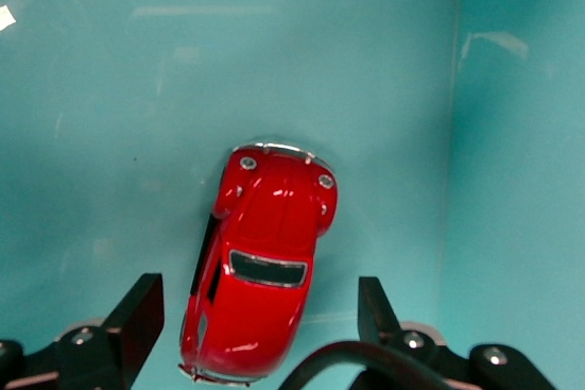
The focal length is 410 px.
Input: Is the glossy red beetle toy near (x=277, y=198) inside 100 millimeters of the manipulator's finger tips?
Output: Yep.
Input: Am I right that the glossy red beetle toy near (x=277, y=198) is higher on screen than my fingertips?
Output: Yep.
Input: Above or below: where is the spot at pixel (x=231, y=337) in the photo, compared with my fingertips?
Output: Below.
